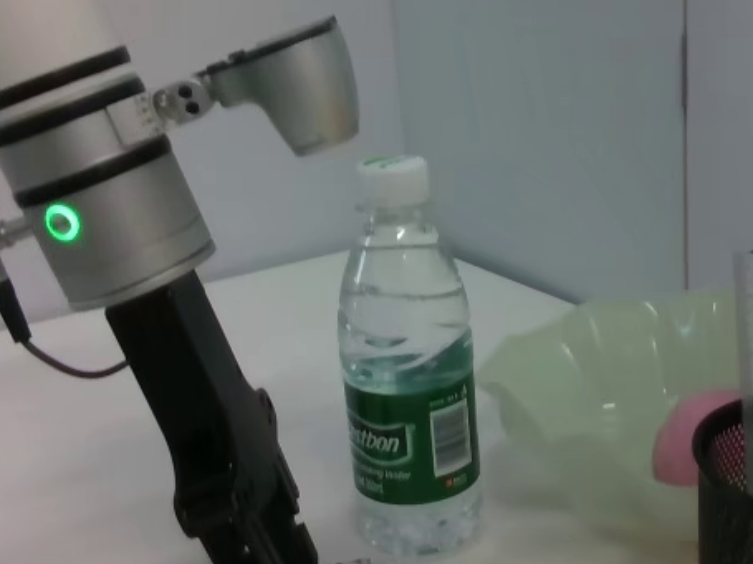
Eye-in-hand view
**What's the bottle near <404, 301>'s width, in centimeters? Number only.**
5.7

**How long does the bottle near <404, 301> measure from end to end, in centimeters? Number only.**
17.7

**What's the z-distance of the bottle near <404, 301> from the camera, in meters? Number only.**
0.421

